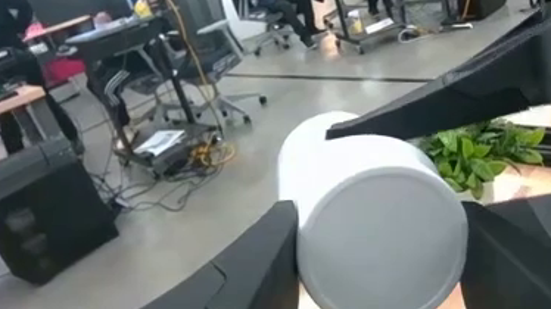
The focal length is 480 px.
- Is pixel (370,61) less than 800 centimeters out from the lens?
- Yes.
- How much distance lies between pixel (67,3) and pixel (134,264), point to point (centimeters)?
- Around 144.8 centimeters.
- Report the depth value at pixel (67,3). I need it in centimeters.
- Around 268.9 centimeters.
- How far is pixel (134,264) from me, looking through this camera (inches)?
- Around 92.6 inches.
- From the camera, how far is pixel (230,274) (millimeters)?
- Around 73 millimeters.
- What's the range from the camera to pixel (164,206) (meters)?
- Around 2.779 meters.
